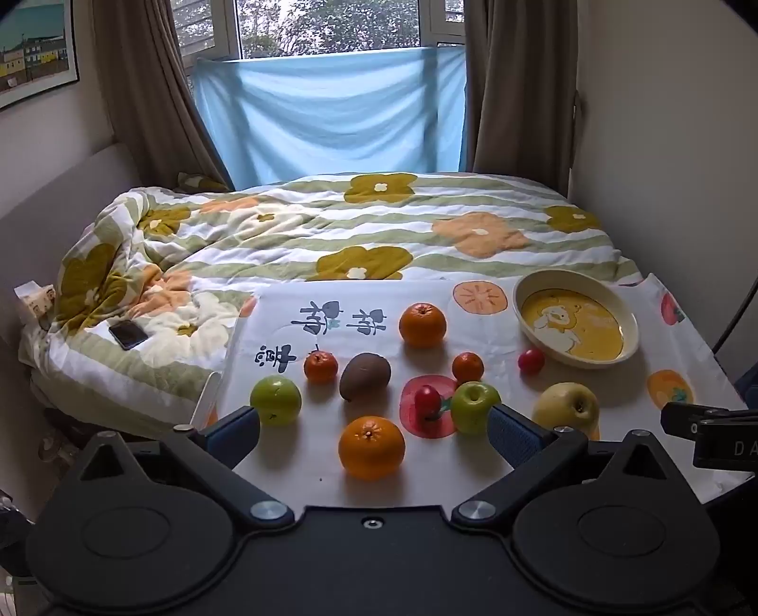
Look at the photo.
If the phone were moved to the other side of the large orange @ (x=372, y=446), which way would it travel in the picture, right or left? right
Comparing closeness to the camera, which of these claims is accurate: the green apple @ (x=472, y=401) is nearer or the phone is nearer? the green apple is nearer
Rotate this image 180 degrees: would the phone then appear higher than the large orange @ (x=372, y=446)? no
Compared with the right side of the image, does the left side show more or less of the phone? more
